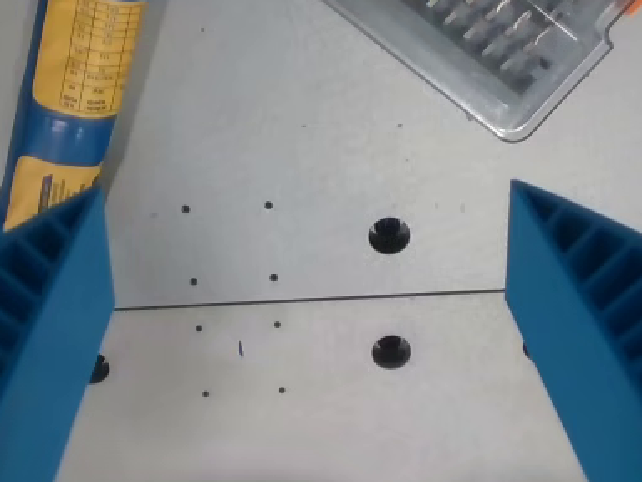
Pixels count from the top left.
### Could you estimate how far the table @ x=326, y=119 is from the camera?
roughly 42.1 centimetres

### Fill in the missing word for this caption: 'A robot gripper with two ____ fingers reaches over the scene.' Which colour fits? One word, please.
Blue

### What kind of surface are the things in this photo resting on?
A pale, flat tabletop with holes

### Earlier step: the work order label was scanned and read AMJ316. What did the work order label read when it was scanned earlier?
The work order label read AMJ316.

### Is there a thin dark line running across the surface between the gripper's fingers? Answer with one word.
Yes

